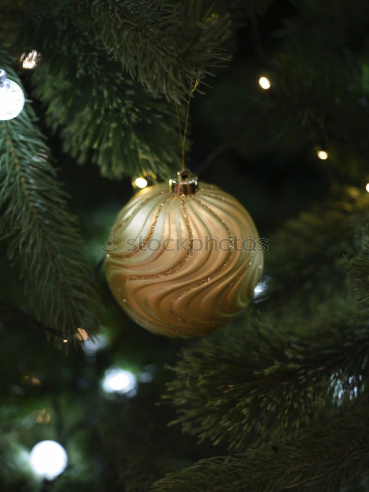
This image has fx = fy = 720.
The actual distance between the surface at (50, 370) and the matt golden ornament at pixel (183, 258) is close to 0.21 metres.
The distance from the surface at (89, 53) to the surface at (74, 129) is 0.05 metres.
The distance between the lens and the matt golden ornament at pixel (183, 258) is 0.37 metres.
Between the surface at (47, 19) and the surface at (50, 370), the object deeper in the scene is the surface at (50, 370).
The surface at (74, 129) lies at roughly 0.40 metres from the camera.
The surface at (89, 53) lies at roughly 0.37 metres from the camera.
